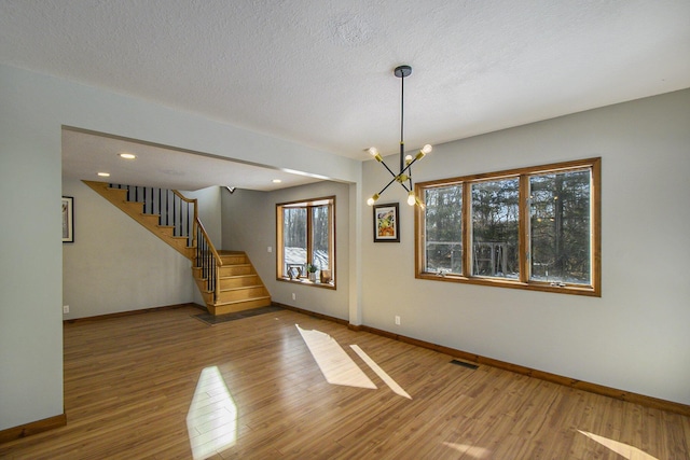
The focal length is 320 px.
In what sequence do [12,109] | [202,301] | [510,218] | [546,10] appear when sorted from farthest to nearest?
[202,301], [510,218], [12,109], [546,10]

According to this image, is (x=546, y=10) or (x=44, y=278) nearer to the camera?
(x=546, y=10)

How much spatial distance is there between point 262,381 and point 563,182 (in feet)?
12.2

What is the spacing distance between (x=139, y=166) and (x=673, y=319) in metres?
6.27

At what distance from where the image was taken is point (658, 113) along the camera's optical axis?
2734 millimetres

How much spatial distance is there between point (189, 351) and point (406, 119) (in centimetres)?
394

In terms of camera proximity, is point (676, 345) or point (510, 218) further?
point (510, 218)

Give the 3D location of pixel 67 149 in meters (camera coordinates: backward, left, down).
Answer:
(-3.76, 3.28, -0.96)

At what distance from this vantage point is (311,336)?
15.5ft

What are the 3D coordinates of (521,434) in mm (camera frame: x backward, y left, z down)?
(-2398, -1331, 1547)

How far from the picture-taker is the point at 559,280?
3.28 meters

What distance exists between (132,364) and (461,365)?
3.87m

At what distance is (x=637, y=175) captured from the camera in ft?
9.25

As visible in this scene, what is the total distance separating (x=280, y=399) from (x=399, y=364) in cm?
145

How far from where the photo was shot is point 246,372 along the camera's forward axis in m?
3.52

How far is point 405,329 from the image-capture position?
175 inches

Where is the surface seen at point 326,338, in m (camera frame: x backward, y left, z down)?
(-4.64, 0.28, 1.59)

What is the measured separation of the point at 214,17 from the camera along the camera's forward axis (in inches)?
67.3

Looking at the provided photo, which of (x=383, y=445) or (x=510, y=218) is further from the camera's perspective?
(x=510, y=218)

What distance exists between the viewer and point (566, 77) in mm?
2381

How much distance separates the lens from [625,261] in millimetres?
2871

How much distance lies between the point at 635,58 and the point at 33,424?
4985 millimetres

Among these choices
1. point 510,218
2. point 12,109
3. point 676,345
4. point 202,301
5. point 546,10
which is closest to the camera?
point 546,10
